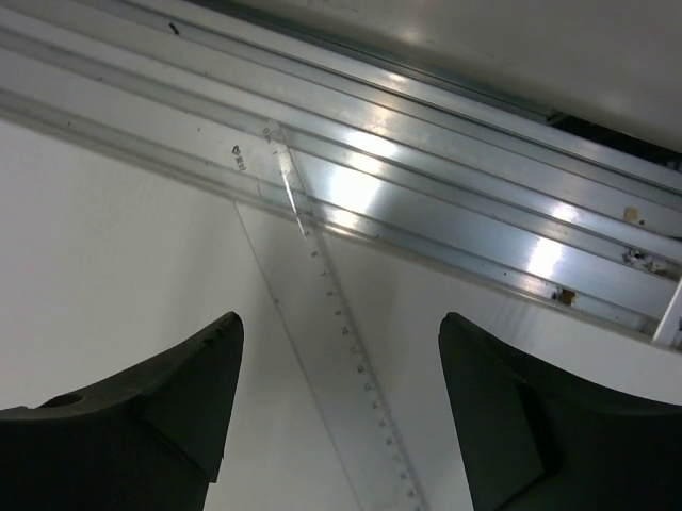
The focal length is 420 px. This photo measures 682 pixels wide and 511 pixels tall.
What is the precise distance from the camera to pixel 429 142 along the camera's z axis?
200mm

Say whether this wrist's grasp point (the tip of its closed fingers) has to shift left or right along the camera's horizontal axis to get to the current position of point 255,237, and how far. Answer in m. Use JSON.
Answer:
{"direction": "left", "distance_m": 0.040}

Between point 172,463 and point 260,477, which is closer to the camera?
point 172,463

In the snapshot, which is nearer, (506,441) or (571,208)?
(506,441)

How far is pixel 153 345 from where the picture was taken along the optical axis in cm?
20.4

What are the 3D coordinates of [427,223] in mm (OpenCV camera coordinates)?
(39, -17, 199)

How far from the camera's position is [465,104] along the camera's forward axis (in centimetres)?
20.3

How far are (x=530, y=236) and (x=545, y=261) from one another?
0.044 ft

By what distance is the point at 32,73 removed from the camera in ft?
0.664

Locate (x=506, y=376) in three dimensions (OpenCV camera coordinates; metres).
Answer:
(0.034, 0.025, 0.088)

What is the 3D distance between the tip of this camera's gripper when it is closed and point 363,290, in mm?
46

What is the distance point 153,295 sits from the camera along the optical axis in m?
0.201

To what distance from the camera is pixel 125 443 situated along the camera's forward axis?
69mm

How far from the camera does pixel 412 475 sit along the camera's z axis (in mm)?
202

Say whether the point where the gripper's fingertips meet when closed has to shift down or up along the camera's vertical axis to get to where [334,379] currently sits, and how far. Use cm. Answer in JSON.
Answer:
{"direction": "down", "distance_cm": 3.4}

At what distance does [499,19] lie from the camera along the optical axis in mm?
183

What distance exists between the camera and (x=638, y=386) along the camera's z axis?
189 mm

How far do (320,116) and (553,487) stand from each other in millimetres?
176

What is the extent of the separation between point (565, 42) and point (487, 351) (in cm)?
15.1

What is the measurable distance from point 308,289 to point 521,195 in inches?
4.35

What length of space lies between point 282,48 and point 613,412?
20.6 cm

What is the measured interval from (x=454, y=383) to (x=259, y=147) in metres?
0.137

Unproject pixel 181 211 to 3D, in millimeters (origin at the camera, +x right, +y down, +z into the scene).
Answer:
(-77, -22, 196)

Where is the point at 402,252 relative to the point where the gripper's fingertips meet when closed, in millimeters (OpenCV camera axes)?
(28, -26, 46)
